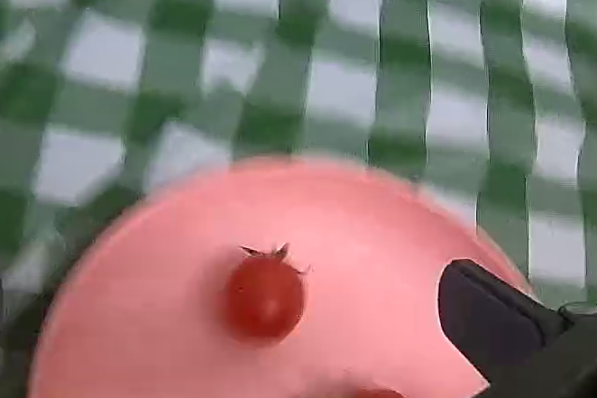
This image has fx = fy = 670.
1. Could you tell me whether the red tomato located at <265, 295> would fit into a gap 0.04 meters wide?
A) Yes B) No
A
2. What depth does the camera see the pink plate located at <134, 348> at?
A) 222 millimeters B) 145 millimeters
A
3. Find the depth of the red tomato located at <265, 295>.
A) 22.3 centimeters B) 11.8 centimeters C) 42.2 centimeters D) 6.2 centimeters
A
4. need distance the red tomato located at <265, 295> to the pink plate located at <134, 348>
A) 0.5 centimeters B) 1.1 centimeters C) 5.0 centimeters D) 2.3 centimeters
C
